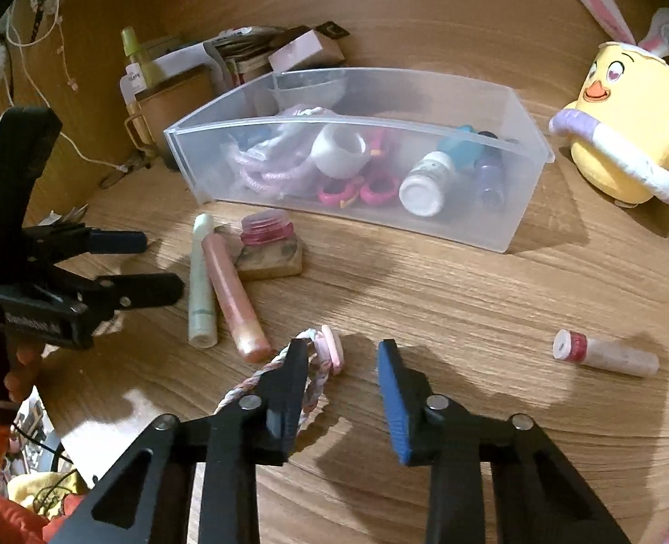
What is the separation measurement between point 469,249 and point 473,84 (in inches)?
6.65

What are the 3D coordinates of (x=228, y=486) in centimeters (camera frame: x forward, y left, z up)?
(4.5, 2.3, -4.5)

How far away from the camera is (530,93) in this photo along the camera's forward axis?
0.803 ft

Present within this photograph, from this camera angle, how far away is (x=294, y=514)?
0.277 feet

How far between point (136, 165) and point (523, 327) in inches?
19.74

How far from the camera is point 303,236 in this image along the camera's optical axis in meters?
0.189

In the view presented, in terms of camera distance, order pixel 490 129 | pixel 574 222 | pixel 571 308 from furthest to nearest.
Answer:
1. pixel 490 129
2. pixel 574 222
3. pixel 571 308

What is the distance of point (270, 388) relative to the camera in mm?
81

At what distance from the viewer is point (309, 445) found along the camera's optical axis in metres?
0.105

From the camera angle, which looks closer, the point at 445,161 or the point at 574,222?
the point at 445,161

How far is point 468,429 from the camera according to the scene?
0.201 ft

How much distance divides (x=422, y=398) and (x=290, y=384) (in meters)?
0.040

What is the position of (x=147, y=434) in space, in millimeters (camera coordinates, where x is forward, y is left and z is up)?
(56, 52, -44)

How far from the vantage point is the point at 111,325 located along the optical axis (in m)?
0.159

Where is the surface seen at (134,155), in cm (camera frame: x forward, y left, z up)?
(37.5, 34.5, 20.2)

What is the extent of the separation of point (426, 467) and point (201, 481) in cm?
10.0

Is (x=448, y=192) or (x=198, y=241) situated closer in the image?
(x=448, y=192)

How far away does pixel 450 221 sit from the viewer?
6.24 inches

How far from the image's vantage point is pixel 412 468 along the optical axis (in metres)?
0.093

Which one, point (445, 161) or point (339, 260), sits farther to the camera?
point (339, 260)

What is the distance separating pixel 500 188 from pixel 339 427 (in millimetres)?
139

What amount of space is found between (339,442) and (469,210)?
0.136 metres

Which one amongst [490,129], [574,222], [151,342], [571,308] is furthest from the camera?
[490,129]
